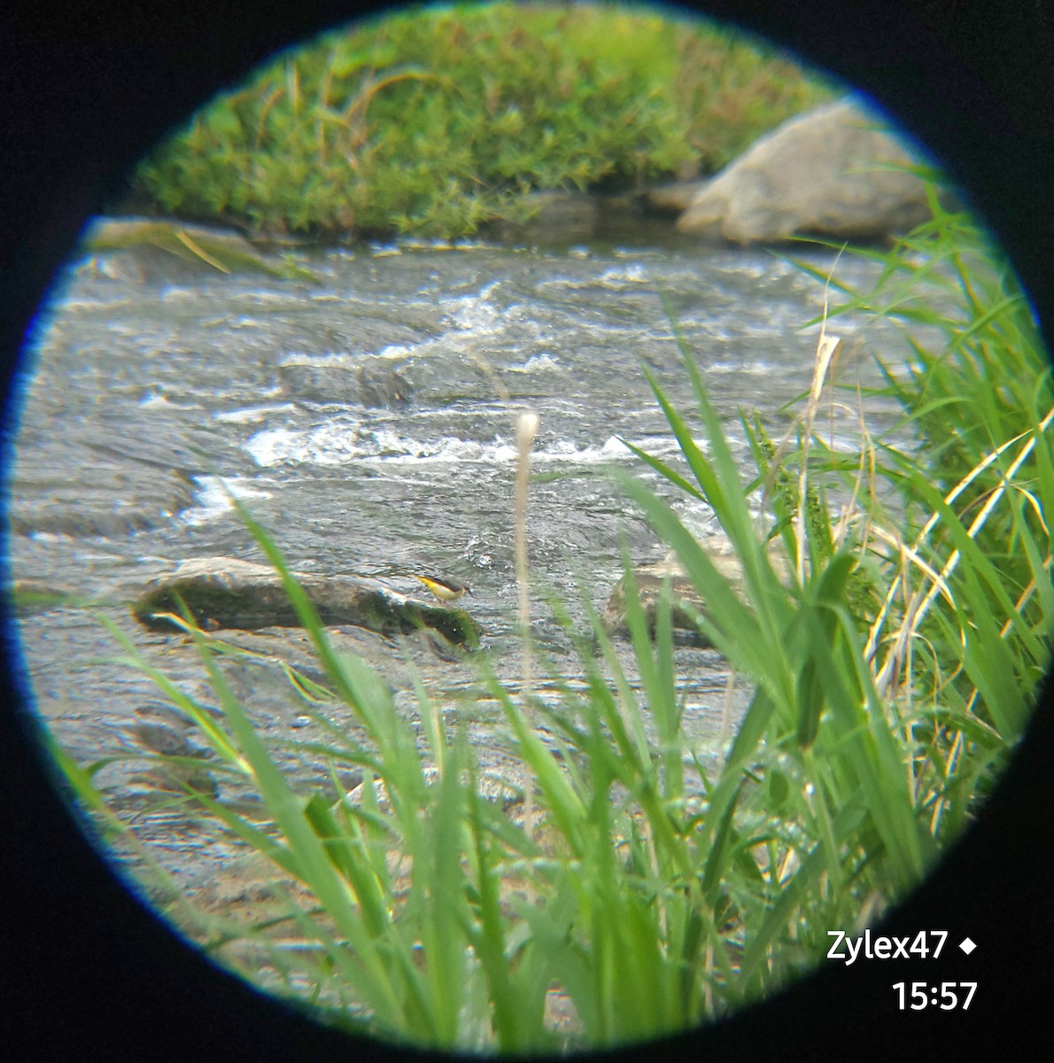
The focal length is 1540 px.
The estimated depth of the flat rock in water @ <272, 605> from the camera is 3.81 m.
Measured in 3D, the distance from the thin plant stem @ <525, 589> to the flat rock in water @ <272, 605> is 1.65 m.
The distance from the camera to the thin plant stem @ <525, 589> is 2.29 m.
The distance from the camera to the spot at pixel <786, 674> is 2.28 m.
The camera is separated from the spot at pixel <142, 809> by 3.04 m.
